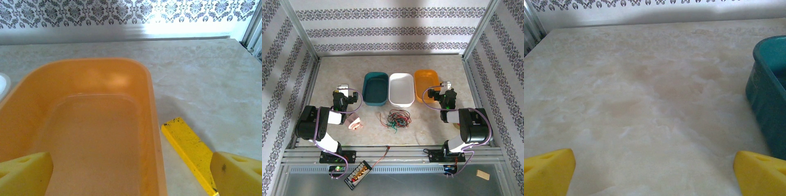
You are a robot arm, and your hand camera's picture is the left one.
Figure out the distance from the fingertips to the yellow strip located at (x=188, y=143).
around 11.3 cm
